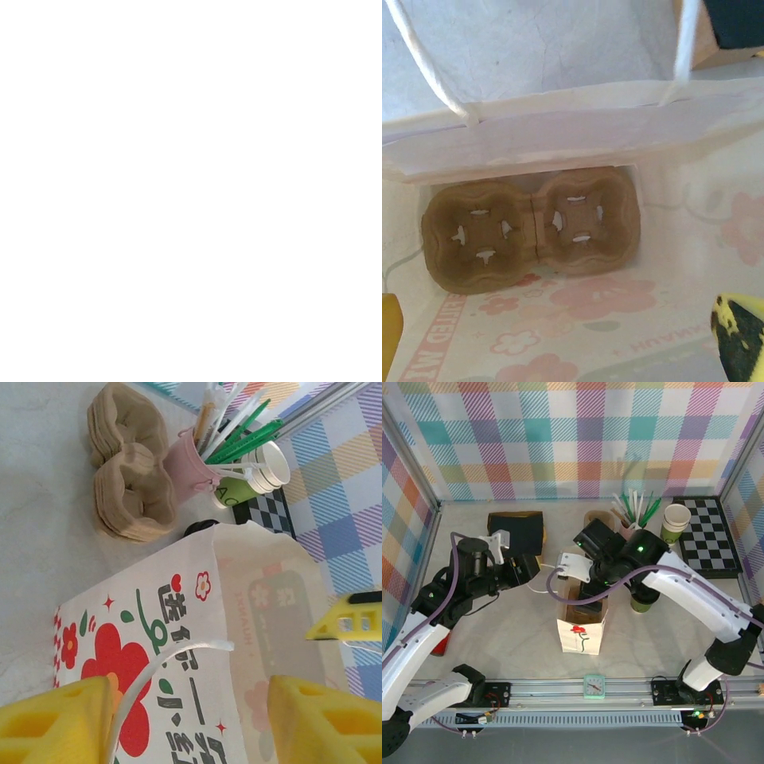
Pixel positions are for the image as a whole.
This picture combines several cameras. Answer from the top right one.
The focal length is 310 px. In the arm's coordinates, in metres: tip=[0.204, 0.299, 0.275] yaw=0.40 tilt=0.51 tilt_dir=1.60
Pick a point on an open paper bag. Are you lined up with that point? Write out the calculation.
Open paper bag: pixel (746, 231)
Where the gripper would land: (509, 229)
Offset right in the picture: about 0.122 m
Offset up in the picture: about 0.012 m
Picture right, in the arm's axes = (cos(yaw), sin(yaw)) = (cos(0.40), sin(0.40)) = (0.921, 0.389)
Picture up, in the arm's axes = (-sin(yaw), cos(yaw)) = (-0.389, 0.921)
Move = offset right * picture right + offset up * picture up = 0.122 * (0.921, 0.389) + 0.012 * (-0.389, 0.921) = (0.108, 0.059) m
New position = tip + move = (0.204, 0.299) + (0.108, 0.059) = (0.312, 0.358) m
Distance to move = sqrt(0.108^2 + 0.059^2) = 0.123 m
Lined up (within 0.02 m)? 0.123 >= 0.02, so no
